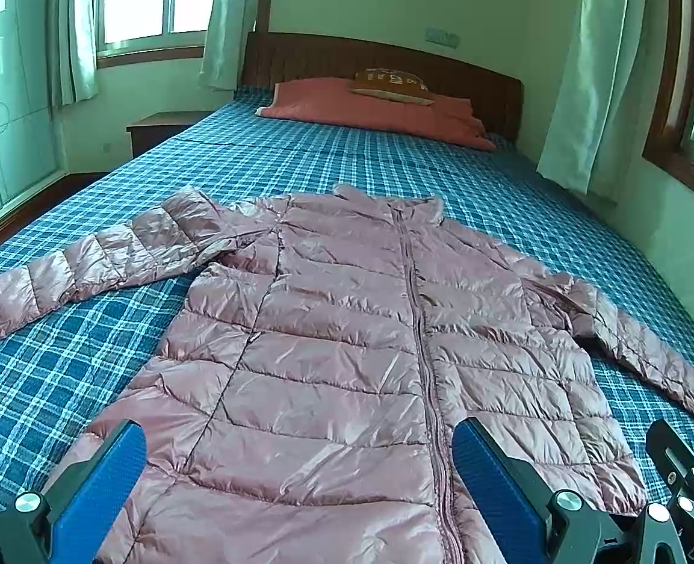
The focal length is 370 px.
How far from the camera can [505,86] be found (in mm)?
1795

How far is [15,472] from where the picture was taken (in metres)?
0.179

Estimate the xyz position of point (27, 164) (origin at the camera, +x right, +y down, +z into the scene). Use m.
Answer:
(-2.178, -0.935, 1.811)

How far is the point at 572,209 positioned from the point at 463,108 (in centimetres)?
87.6

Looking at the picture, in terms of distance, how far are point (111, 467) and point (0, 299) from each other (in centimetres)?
43.9

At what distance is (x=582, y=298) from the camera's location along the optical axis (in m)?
0.531

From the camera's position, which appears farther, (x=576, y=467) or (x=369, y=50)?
(x=369, y=50)

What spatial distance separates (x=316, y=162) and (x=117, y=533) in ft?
2.953

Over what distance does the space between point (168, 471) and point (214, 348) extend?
13.0cm

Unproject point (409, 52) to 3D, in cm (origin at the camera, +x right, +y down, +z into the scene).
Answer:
(37.9, -127.3, 176.4)

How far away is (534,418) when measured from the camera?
33.7 cm

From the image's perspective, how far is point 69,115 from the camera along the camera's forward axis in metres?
2.034

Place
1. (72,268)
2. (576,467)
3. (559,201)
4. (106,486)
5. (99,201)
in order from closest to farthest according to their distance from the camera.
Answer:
(106,486) < (576,467) < (72,268) < (99,201) < (559,201)

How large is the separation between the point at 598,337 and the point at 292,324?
0.428 metres

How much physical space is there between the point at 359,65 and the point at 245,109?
0.707m

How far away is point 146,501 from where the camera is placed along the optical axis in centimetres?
18.8

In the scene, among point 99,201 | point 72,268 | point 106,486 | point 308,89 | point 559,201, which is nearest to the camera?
point 106,486

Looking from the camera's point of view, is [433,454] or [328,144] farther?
[328,144]

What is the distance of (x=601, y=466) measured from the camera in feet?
0.963

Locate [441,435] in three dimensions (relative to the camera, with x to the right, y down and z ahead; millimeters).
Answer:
(86, 132, 302)

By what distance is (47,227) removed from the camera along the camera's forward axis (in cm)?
49.9

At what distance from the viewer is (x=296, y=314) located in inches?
15.16

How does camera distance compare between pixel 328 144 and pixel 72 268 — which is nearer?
pixel 72 268
